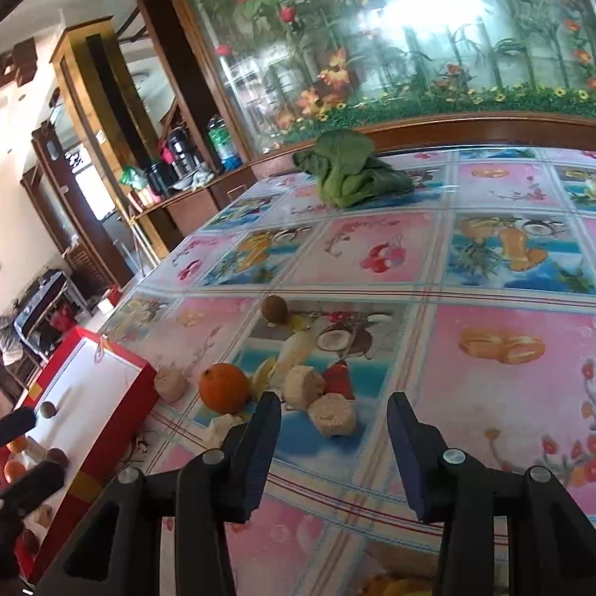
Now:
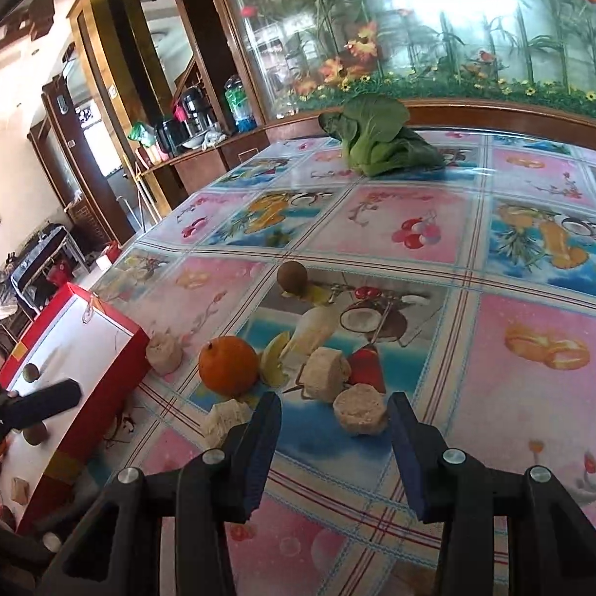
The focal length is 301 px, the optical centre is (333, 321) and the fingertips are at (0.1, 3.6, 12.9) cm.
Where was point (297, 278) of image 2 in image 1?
[279, 310]
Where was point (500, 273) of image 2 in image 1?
[458, 284]
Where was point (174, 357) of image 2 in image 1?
[178, 386]
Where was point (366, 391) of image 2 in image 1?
[336, 399]
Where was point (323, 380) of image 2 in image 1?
[299, 391]
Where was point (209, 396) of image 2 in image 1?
[209, 415]
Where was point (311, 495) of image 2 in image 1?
[294, 488]
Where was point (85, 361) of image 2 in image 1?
[99, 396]
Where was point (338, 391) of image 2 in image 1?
[312, 400]
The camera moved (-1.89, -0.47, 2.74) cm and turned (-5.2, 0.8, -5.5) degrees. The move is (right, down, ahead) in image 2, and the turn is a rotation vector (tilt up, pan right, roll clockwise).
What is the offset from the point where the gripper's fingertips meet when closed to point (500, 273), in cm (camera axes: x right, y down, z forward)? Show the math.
Same point in image 1: (458, 284)
Lens distortion: too large to triangulate
Depth ~ 17.1 cm
Right of the camera ~ 10.8 cm
Down from the camera ~ -3.1 cm
Offset = (right, down, depth) - fingertips = (10.8, -3.1, 17.1) - (0.1, 3.6, 12.9) = (10.7, -6.7, 4.2) cm
If I closed now, would that point be between the fingertips? no
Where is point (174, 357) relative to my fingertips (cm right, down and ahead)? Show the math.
Same point in image 1: (178, 386)
Lens distortion: too large to triangulate
Depth ~ 18.0 cm
Right of the camera ~ -10.7 cm
Down from the camera ~ 2.4 cm
Offset = (right, down, depth) - fingertips = (-10.7, 2.4, 18.0) - (0.1, 3.6, 12.9) = (-10.8, -1.2, 5.1) cm
If I closed now, would that point be between the fingertips? no
